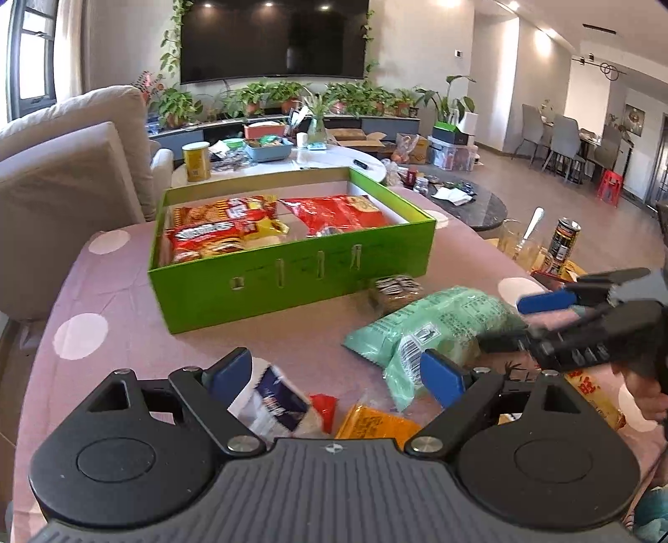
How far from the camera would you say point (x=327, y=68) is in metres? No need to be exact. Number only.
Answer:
2.3
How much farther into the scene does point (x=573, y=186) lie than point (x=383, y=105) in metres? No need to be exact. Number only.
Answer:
0.8
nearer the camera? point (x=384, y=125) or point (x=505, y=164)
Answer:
point (x=384, y=125)
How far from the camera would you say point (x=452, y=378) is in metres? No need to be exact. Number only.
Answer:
0.1
